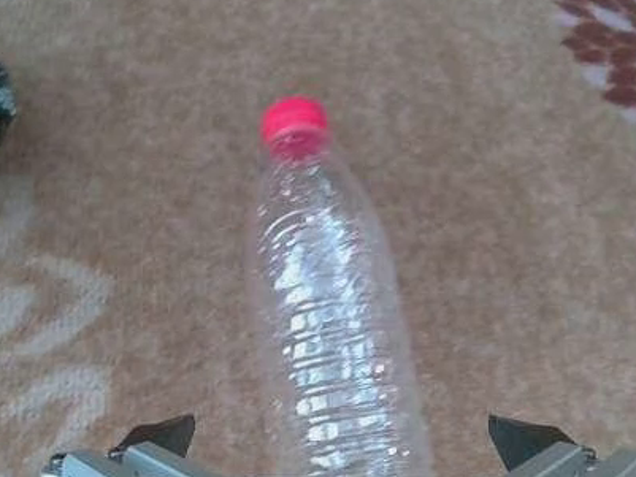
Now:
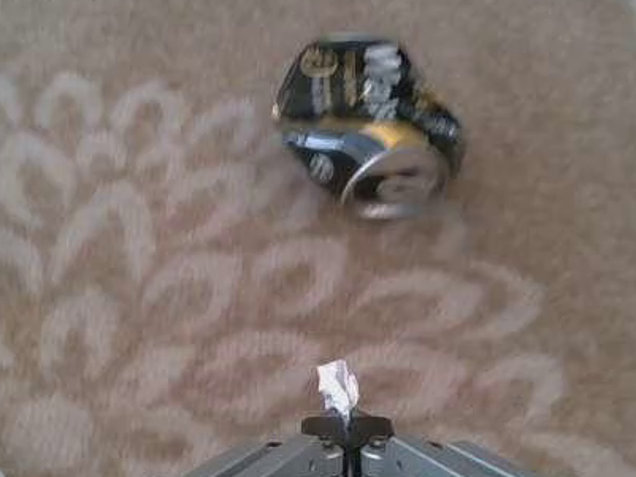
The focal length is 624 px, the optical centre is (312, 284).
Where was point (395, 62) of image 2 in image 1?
out of view
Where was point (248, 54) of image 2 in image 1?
out of view
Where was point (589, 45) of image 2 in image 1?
out of view
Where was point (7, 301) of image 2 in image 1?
out of view
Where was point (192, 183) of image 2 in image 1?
out of view
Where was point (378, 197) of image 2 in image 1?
out of view
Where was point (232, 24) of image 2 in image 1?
out of view
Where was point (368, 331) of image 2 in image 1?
out of view
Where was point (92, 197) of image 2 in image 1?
out of view
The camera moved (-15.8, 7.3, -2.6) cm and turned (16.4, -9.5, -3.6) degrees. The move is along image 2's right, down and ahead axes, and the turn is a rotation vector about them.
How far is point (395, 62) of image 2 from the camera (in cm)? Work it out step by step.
In image 1: out of view, so can't triangulate
Estimated depth ≈ 31.9 cm
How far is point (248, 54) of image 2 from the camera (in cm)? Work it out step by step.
In image 1: out of view, so can't triangulate
Estimated depth ≈ 38.9 cm
